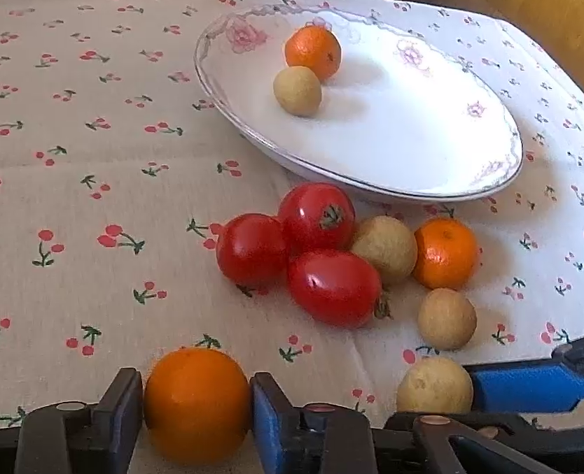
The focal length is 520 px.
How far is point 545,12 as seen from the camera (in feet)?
2.878

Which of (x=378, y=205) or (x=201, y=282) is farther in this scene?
(x=378, y=205)

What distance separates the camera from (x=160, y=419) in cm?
13.1

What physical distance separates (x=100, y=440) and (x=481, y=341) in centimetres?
17.3

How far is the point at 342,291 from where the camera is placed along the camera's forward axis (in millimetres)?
189

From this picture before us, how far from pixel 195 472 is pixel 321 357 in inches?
2.57

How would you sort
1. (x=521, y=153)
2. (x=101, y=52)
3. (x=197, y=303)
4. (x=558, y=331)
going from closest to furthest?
(x=197, y=303)
(x=558, y=331)
(x=521, y=153)
(x=101, y=52)

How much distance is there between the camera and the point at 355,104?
306mm

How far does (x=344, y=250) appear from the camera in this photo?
0.209 meters

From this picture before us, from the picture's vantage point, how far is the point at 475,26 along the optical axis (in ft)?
1.529

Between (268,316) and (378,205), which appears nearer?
(268,316)

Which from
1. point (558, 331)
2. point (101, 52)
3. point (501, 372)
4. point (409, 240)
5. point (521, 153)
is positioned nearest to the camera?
point (501, 372)

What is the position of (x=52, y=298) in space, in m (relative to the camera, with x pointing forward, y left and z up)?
(0.177, 0.088, -0.022)

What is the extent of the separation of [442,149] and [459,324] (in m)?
0.128

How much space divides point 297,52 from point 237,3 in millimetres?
122

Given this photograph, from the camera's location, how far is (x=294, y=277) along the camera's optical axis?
0.196 m

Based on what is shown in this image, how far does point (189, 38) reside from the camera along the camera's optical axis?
337 mm

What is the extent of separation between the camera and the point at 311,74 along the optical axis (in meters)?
0.275

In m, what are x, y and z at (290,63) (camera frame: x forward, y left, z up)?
(0.300, -0.002, 0.103)

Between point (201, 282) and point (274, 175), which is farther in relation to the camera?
point (274, 175)

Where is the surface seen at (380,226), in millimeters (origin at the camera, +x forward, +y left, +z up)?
(213, -36, 5)

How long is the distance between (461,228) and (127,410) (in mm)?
168

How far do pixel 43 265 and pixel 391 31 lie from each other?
0.898 ft
